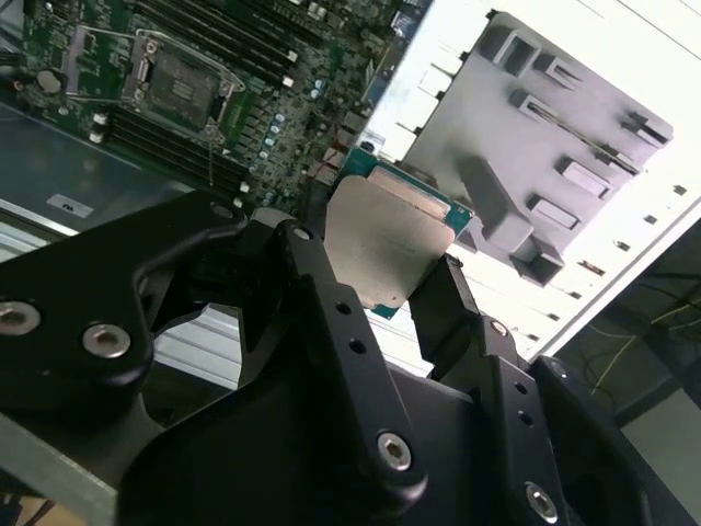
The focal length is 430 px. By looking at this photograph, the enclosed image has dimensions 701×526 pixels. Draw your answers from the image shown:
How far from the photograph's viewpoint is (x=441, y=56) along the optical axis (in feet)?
1.31

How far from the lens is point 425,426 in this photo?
78mm

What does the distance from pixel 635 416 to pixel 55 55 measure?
2244 mm

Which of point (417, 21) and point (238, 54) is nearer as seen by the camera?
point (417, 21)

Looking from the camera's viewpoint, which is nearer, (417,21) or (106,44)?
(417,21)

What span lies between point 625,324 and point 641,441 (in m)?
0.61

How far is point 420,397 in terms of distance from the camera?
0.08 m

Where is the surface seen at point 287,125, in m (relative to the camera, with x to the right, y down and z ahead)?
(-0.060, -0.131, 0.421)

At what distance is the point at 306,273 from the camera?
94 millimetres

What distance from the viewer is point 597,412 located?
100mm

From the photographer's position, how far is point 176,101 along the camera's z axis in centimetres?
40.9

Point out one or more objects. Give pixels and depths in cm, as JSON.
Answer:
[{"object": "cpu", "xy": [385, 243], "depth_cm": 14.2}]

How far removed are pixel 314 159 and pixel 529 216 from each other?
24.6 cm

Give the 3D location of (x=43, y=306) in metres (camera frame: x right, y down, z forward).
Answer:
(-0.043, 0.006, 0.061)

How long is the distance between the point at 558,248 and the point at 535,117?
16.8 centimetres

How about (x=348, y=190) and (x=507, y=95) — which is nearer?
(x=348, y=190)

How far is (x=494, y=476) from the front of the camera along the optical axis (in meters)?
0.07

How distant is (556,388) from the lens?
10.4 centimetres
